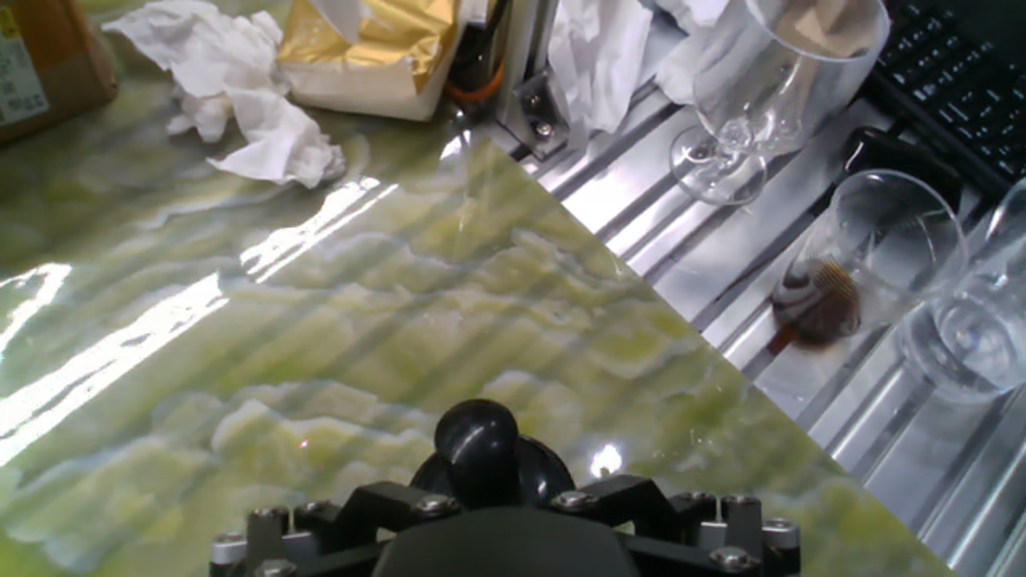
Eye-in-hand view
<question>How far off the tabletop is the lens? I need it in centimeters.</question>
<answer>37.5</answer>
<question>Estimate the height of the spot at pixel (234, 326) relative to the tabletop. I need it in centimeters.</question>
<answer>0.0</answer>
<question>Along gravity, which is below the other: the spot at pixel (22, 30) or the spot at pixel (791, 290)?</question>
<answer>spot at pixel (791, 290)</answer>
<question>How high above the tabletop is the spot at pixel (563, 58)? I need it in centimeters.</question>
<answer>4.2</answer>
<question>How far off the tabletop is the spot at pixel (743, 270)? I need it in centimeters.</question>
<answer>0.0</answer>
